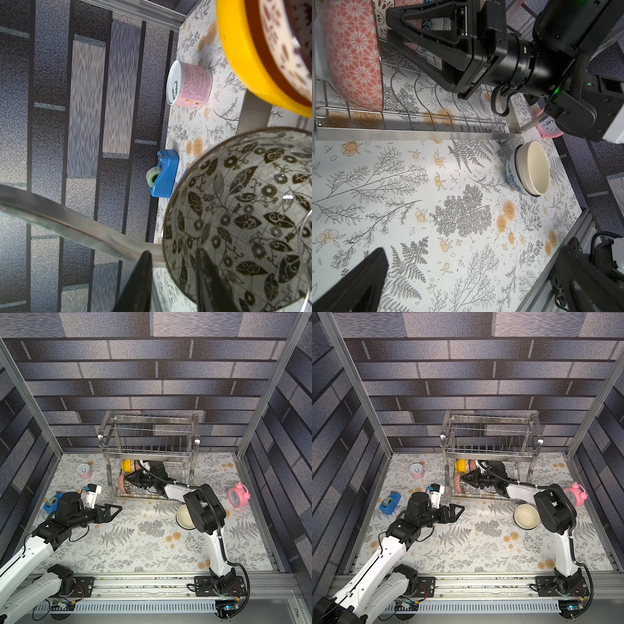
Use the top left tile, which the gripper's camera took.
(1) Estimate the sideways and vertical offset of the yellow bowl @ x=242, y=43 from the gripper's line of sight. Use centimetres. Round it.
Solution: right by 3, up by 9
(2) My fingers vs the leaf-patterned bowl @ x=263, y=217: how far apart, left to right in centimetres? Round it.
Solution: right by 7
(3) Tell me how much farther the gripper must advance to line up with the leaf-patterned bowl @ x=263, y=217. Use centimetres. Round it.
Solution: 5
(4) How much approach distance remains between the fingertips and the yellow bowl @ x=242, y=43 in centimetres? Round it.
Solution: 3
